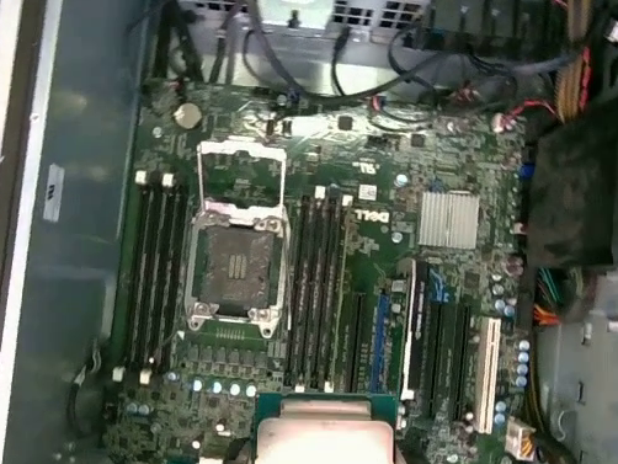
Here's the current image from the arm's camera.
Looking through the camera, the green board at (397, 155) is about 39.1 cm away.
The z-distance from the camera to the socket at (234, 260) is 37.4 cm.
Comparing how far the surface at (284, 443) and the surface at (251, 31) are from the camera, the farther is the surface at (251, 31).
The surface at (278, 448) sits 14.5 cm from the camera.
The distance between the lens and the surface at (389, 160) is 39.0 cm.
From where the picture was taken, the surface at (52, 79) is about 23.5 cm away.
